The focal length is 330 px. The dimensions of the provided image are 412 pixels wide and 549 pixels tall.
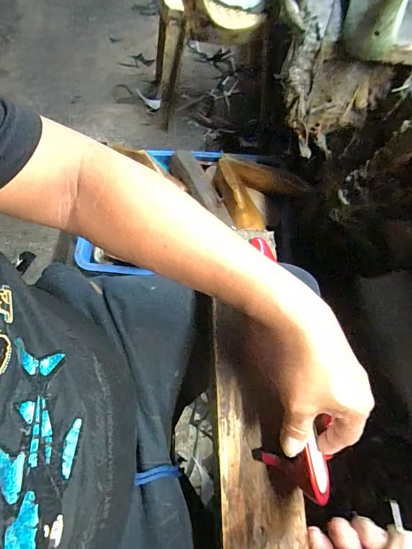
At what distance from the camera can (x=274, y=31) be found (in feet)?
3.907

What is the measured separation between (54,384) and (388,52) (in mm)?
517

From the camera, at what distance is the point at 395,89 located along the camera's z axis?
0.448 m

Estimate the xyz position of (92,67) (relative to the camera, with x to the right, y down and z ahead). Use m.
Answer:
(-0.507, -0.921, 1.387)

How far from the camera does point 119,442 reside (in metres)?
0.299

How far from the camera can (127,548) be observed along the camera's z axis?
1.154 feet

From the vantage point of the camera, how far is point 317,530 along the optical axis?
25.7 cm

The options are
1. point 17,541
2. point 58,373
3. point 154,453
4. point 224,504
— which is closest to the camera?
point 17,541

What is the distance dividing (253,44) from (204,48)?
0.206m

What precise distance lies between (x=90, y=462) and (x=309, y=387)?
17.7 centimetres

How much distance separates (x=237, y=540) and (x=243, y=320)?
0.695ft

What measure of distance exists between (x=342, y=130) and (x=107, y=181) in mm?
452

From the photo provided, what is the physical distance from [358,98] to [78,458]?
567mm

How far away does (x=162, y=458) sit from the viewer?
38.7 cm

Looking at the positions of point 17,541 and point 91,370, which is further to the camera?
point 91,370

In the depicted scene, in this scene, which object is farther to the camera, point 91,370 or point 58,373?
point 91,370

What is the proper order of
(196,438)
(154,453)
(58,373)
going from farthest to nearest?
(196,438)
(154,453)
(58,373)

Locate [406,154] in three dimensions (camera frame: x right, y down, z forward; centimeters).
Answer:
(26.5, -16.0, 43.2)

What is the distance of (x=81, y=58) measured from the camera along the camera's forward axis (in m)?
1.400

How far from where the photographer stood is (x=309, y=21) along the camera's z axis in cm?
40.7

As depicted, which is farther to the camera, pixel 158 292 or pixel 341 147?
pixel 341 147

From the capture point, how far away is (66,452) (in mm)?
239

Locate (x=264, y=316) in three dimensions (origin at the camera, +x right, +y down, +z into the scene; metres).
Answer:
(0.047, 0.033, 0.271)
